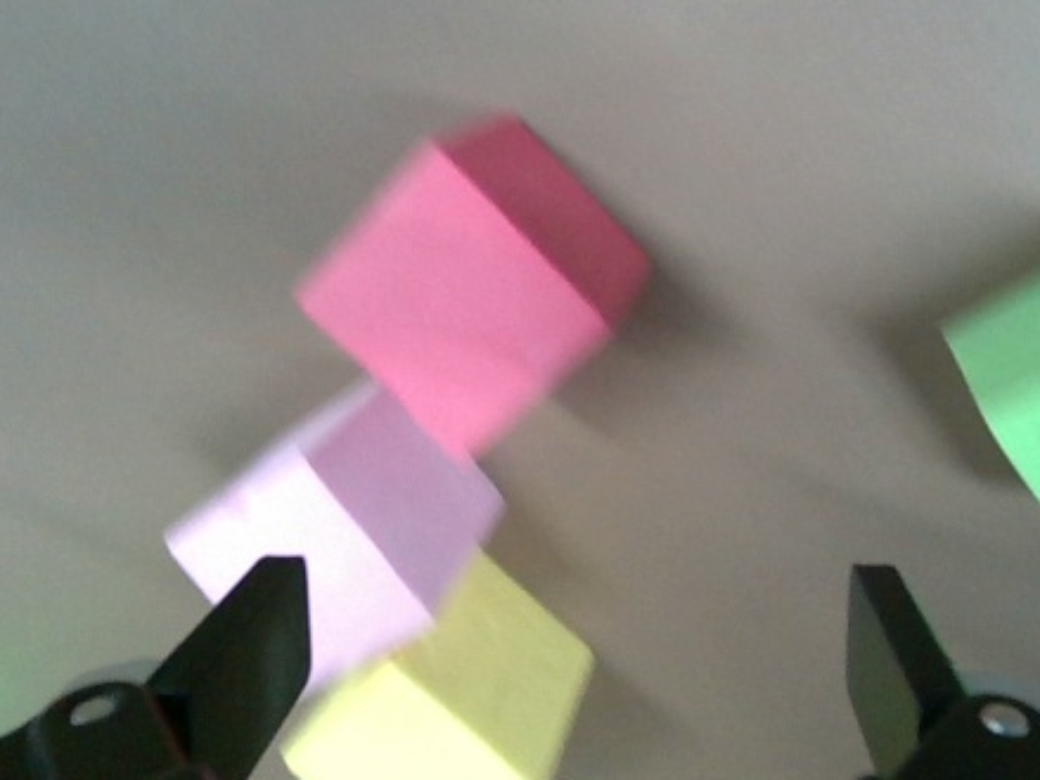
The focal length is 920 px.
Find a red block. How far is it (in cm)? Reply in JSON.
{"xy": [477, 283], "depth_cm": 22.0}
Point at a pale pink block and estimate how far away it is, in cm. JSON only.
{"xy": [335, 534], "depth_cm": 25.0}
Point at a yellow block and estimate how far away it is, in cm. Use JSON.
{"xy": [441, 717], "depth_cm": 26.2}
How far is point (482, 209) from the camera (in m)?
0.214
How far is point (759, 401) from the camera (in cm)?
28.2
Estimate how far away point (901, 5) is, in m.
0.242
